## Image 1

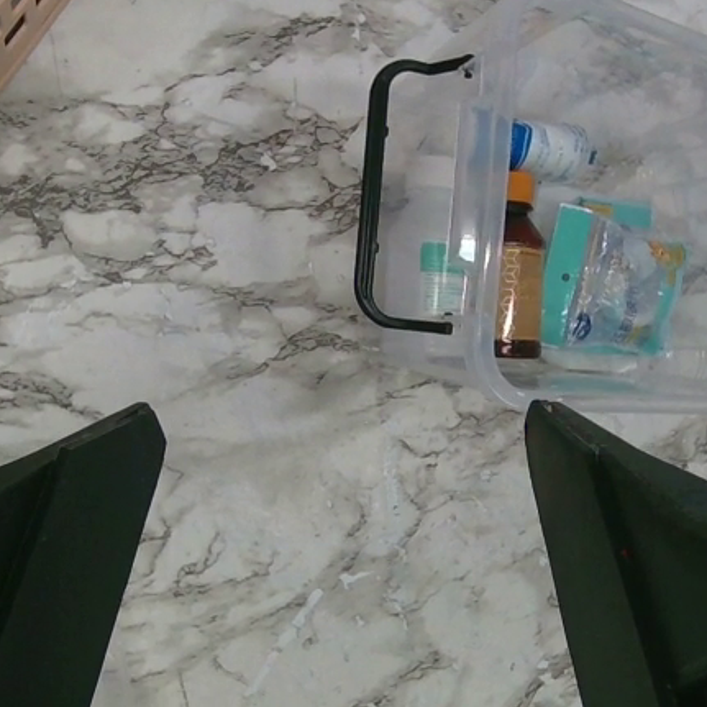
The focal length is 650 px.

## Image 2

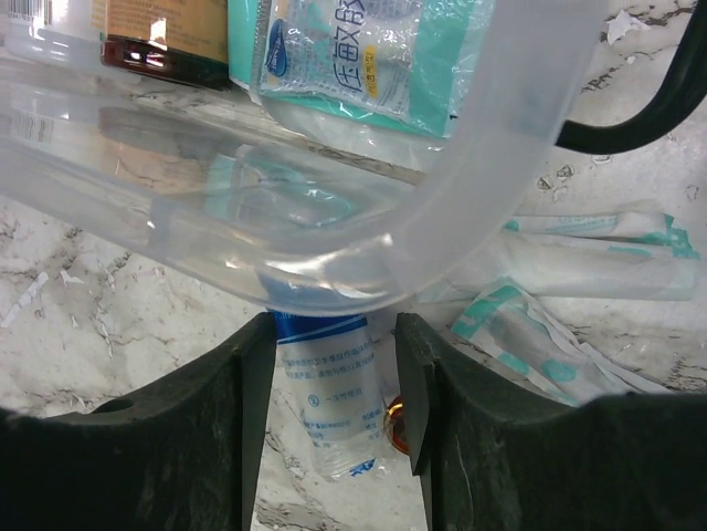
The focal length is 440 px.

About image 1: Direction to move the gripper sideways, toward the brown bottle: right.
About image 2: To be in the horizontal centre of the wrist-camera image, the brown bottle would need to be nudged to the right.
